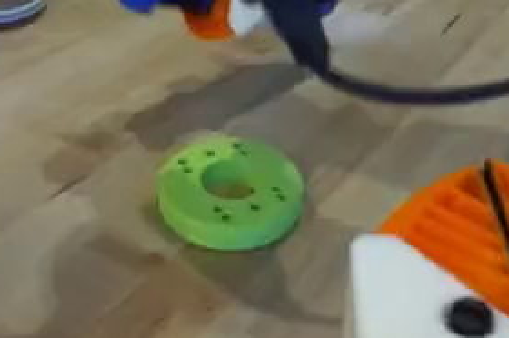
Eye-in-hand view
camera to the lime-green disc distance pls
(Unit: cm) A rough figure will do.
43 cm
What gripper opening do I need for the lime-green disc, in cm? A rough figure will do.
9 cm
